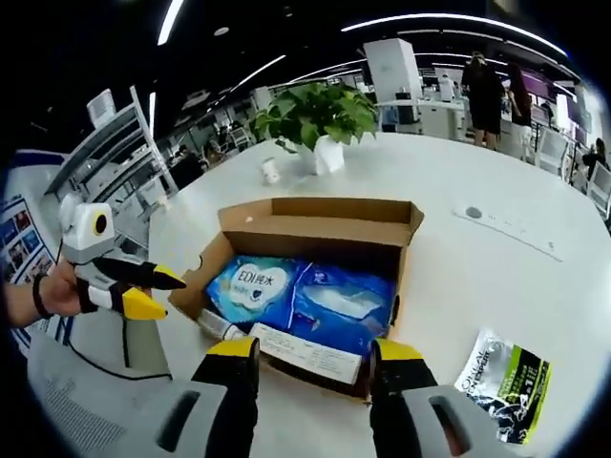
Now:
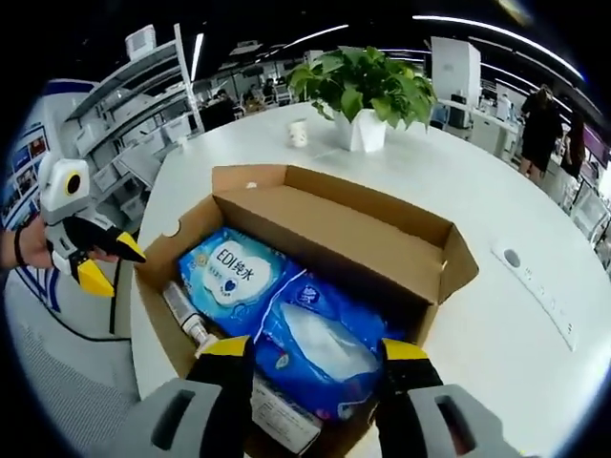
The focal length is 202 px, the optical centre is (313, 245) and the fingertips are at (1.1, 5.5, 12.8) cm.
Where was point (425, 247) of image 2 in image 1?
[395, 225]
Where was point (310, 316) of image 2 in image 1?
[325, 290]
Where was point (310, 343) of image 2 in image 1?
[332, 306]
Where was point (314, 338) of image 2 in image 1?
[333, 303]
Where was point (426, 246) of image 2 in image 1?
[396, 224]
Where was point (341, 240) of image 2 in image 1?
[331, 234]
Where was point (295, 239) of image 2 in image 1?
[298, 243]
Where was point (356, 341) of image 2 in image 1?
[362, 292]
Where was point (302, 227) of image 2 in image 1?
[300, 232]
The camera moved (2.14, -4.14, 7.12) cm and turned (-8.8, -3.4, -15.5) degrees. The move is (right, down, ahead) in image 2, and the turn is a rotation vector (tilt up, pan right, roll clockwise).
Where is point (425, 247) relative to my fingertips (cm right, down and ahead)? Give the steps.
In image 1: (395, 225)
Lens distortion: large, but it has little effect on this depth
Corrected for the turn = (395, 225) rotated by (8.8, 3.4, 15.5) degrees = (418, 218)
Shift in y = 218 - 247 = -29 px
Pixels from centre = 218 - 245 = -27 px
Depth = (focal length * move down - pixels from centre * move ahead) / shift = (202 * (-4.14) - (-27) * 7.12) / (-29) = (-836.28 - (-192.24)) / (-29) = -644.04 / (-29) = 22.2 cm
Right of the camera ~ 13.7 cm
Down from the camera ~ 0.3 cm
From the fingertips = (right, down, depth) - fingertips = (13.7, 0.3, 22.2) - (1.1, 5.5, 12.8) = (12.6, -5.2, 9.4) cm
Is that point where the fingertips would close? no
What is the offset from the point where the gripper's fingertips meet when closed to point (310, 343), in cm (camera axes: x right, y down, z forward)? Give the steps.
In image 1: (332, 306)
Lens distortion: too large to triangulate
Estimated depth ~ 14.8 cm
Right of the camera ~ -0.2 cm
Down from the camera ~ 7.9 cm
From the fingertips = (right, down, depth) - fingertips = (-0.2, 7.9, 14.8) - (1.1, 5.5, 12.8) = (-1.3, 2.4, 2.0) cm
Is that point where the fingertips would close? no
